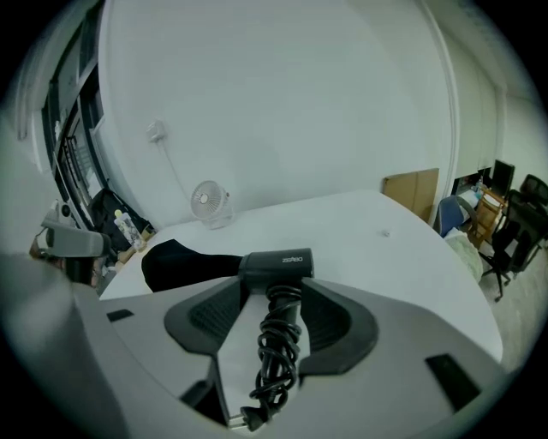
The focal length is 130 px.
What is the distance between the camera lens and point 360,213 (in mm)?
332

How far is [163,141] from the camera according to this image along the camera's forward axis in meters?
0.468

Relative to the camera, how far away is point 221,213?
0.452 metres

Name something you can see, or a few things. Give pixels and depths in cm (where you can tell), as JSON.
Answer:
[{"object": "dryer", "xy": [276, 264], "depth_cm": 18.0}, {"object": "bag", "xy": [175, 262]}]

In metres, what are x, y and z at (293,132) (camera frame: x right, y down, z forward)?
(0.087, -0.352, 0.483)

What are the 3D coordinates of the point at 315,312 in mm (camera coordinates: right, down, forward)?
(33, 74, 84)

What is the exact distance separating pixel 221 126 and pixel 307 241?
0.555 meters

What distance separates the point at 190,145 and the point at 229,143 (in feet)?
0.635

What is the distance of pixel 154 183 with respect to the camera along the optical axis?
1.885 feet

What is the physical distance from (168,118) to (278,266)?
0.757 m

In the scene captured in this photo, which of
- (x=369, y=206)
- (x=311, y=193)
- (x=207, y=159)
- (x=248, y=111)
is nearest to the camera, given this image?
(x=369, y=206)

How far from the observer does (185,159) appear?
52.3 cm

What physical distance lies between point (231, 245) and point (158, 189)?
0.621m

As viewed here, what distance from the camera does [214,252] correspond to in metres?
0.361

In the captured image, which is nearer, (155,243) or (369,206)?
(369,206)

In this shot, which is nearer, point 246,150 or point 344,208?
point 344,208

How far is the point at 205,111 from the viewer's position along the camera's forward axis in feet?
1.388

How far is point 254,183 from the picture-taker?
0.591 m
